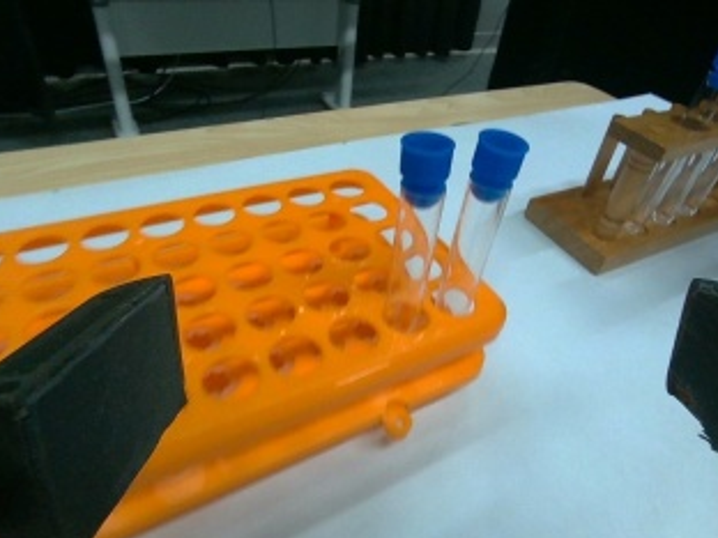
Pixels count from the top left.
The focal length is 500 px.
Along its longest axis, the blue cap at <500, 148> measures 2 cm.
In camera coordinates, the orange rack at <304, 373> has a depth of 16 cm.
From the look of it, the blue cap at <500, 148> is 15 cm from the camera.
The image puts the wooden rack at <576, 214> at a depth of 32 cm.
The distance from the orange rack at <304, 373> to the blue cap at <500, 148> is 9 cm.
